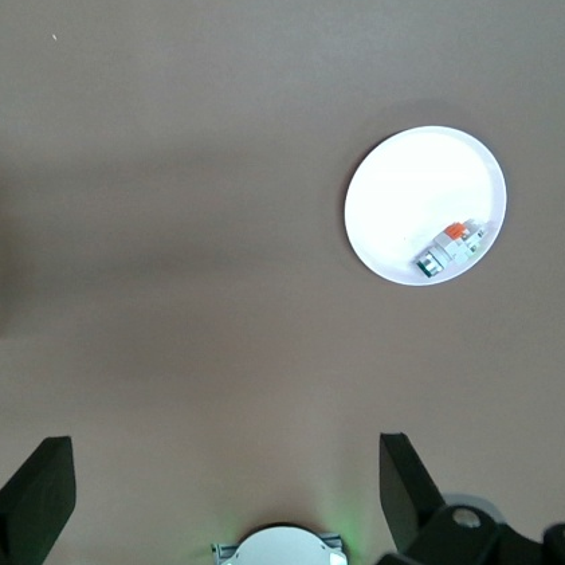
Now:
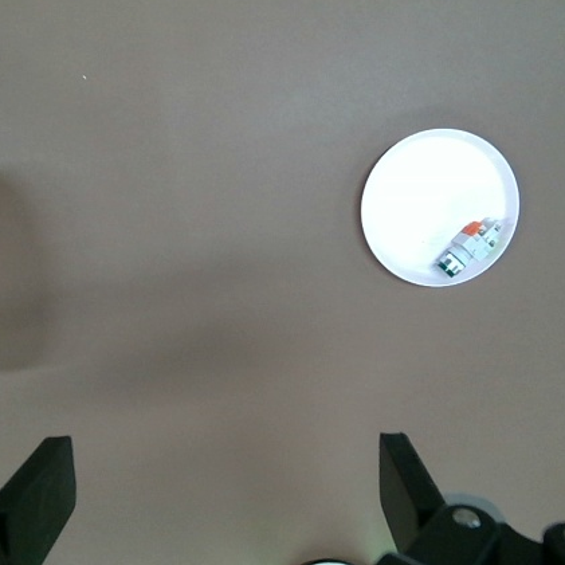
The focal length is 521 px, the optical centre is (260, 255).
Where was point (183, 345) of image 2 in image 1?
[154, 325]
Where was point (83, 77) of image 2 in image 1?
[54, 36]
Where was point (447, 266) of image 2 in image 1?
[426, 266]
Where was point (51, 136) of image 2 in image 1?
[17, 99]
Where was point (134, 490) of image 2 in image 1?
[101, 456]
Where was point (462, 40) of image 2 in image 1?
[470, 30]
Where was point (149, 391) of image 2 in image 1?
[118, 366]
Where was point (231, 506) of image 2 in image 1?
[195, 474]
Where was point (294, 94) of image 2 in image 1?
[286, 74]
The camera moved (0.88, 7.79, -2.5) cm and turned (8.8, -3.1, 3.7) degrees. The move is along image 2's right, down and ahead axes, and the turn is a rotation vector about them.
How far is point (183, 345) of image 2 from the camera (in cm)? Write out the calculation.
Same point in image 1: (154, 325)
Lens distortion: small
Without the rotation = (154, 325) rotated by (-8.8, 3.1, -3.7) degrees = (187, 414)
Disparity in y = 414 - 345 = 69 px
Pixels from centre = 414 - 255 = 159 px
Depth = (focal length * move down - pixels from centre * move ahead) / disparity = (521 * 7.79 - 159 * (-2.5)) / 69 = (4058.59 - (-397.5)) / 69 = 4456.09 / 69 = 64.6 cm
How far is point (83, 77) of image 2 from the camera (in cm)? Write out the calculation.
Same point in image 1: (54, 36)
Lens distortion: small
Without the rotation = (54, 36) rotated by (-8.8, 3.1, -3.7) degrees = (85, 140)
Disparity in y = 140 - 77 = 63 px
Pixels from centre = 140 - 255 = -115 px
Depth = (focal length * move down - pixels from centre * move ahead) / disparity = (521 * 7.79 - (-115) * (-2.5)) / 63 = (4058.59 - 287.5) / 63 = 3771.09 / 63 = 59.9 cm
